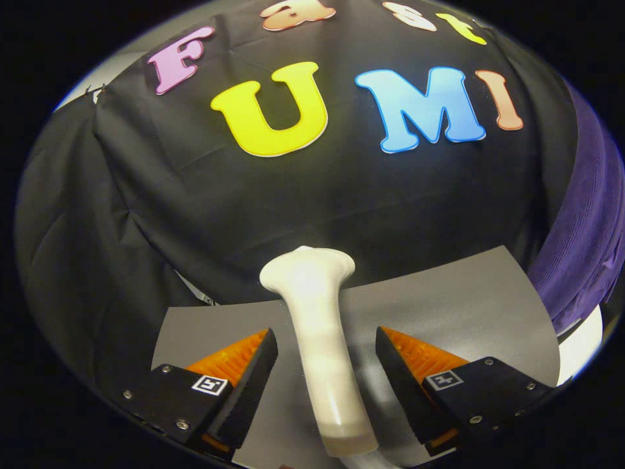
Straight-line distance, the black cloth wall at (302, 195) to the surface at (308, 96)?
The distance is about 14.3 in.
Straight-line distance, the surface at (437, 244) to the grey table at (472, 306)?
The distance is about 26.9 in.
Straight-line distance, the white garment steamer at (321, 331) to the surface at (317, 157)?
The distance is about 22.4 in.
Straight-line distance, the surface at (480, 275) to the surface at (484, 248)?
The distance is about 32.5 in.
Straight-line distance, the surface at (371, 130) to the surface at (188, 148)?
The distance is about 22.1 in.
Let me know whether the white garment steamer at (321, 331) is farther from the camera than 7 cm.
yes
